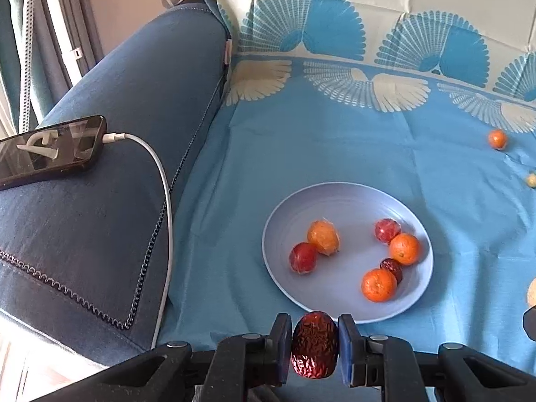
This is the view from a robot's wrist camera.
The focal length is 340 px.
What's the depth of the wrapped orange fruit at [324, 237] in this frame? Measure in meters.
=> 0.380 meters.
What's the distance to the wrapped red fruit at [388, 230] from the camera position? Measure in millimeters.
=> 401 millimeters.
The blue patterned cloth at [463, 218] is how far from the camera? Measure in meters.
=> 0.454 meters.
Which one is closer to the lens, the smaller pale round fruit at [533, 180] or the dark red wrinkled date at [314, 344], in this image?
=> The dark red wrinkled date.
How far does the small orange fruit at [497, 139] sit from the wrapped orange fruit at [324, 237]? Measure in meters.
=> 0.409 meters.
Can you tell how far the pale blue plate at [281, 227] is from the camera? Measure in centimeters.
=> 40.0 centimeters.
